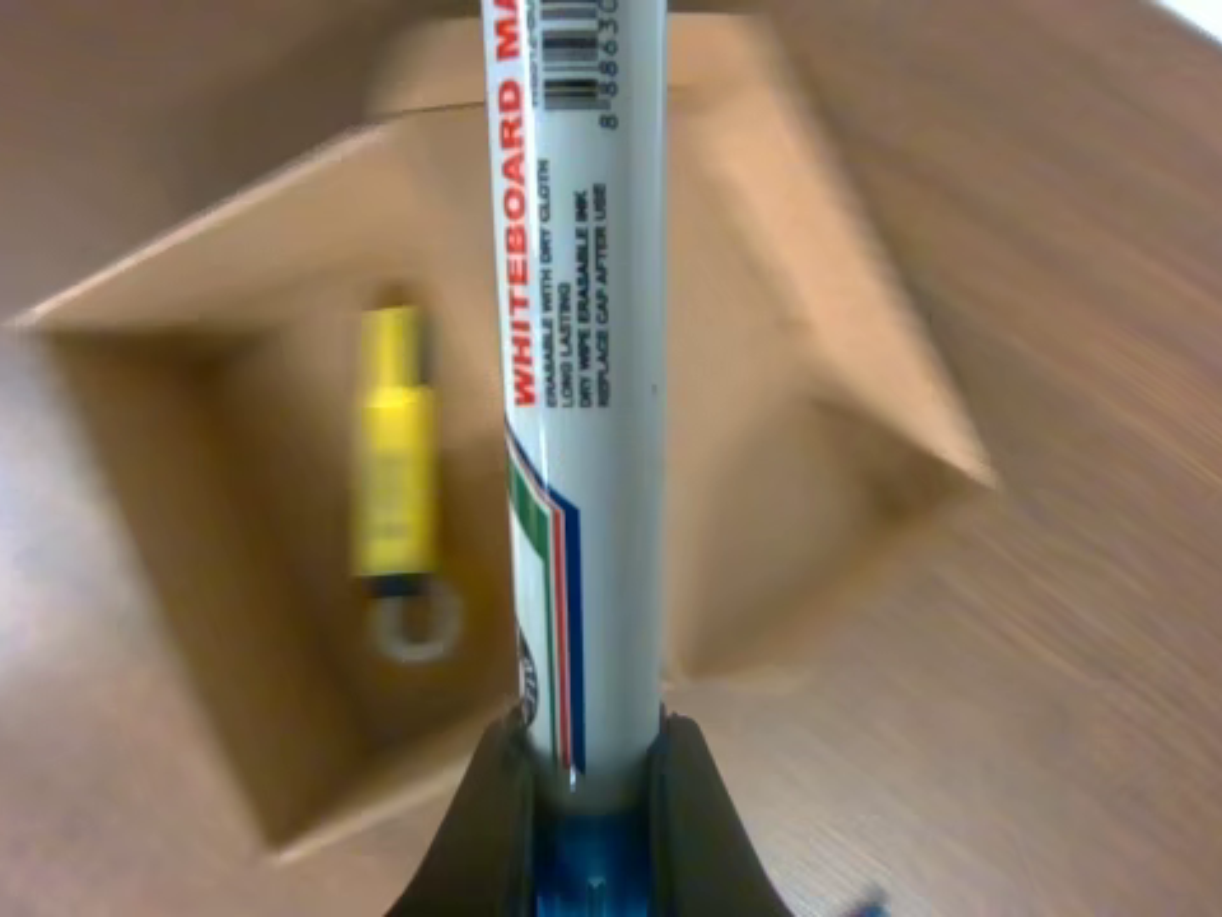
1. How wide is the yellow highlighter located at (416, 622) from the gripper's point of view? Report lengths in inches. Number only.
1.2
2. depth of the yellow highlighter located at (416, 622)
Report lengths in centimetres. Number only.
35.2
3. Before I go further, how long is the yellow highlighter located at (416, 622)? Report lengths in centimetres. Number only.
14.9
